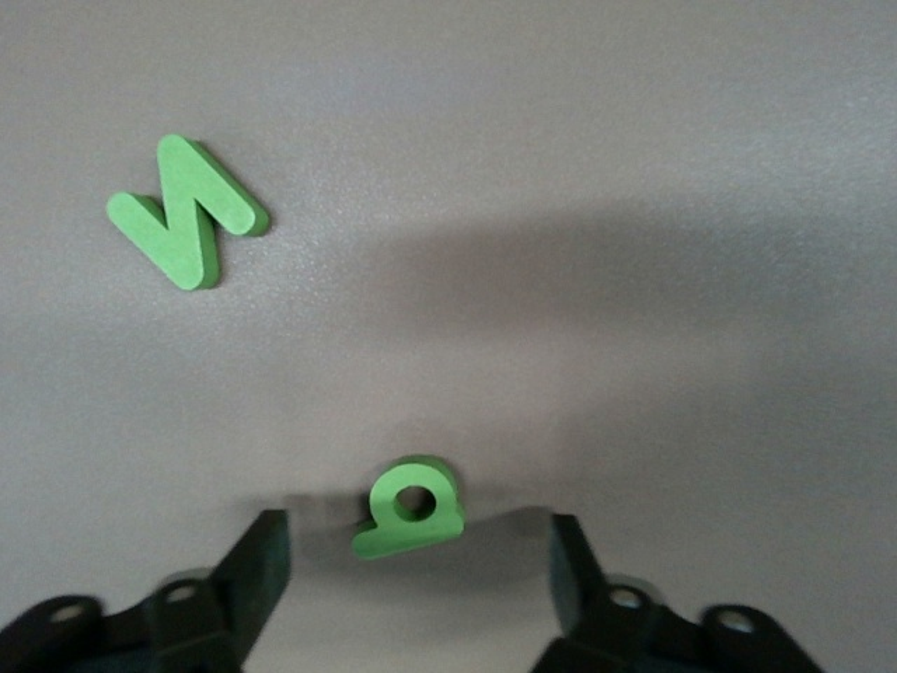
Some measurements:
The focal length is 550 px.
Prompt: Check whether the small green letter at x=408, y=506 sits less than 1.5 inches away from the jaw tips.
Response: Yes

